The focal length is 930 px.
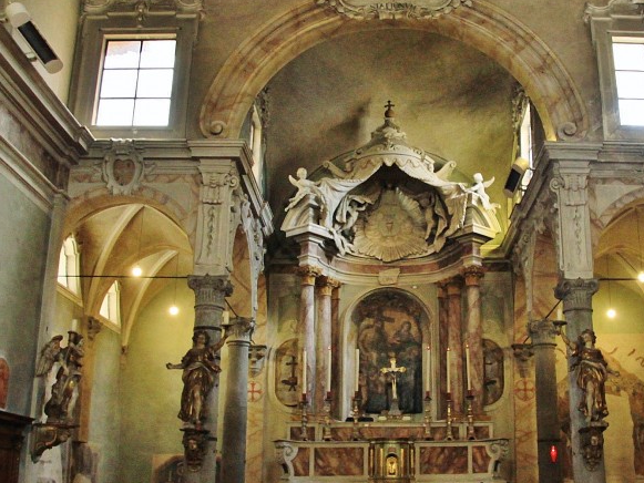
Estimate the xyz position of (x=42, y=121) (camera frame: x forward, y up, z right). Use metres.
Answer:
(14.03, 1.76, -4.06)

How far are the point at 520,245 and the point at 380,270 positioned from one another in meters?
3.60

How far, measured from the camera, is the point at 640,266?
65.4ft

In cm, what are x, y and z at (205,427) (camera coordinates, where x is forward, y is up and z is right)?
(1389, -271, -168)

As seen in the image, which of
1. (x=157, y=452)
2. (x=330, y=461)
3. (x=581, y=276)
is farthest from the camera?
(x=157, y=452)

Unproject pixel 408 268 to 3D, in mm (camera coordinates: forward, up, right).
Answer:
(21563, -630, 2008)

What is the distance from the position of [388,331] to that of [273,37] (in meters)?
8.18

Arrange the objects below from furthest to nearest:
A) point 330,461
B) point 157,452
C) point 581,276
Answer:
point 157,452 > point 330,461 > point 581,276

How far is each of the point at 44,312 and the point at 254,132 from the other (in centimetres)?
699

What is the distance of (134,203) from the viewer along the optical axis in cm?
1545

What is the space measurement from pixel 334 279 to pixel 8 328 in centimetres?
889

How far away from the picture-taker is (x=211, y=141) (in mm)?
15157

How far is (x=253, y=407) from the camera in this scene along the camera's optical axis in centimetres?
2054

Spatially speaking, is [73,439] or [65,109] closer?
[65,109]

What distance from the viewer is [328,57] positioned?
2097 centimetres

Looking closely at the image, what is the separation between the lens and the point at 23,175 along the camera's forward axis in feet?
45.6

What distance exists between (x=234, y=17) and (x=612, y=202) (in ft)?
23.4

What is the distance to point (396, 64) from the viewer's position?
21.2 m

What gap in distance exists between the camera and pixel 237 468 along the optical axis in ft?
56.7

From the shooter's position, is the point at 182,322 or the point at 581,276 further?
the point at 182,322

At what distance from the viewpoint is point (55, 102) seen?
14.1 meters

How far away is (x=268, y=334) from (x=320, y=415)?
2528 mm
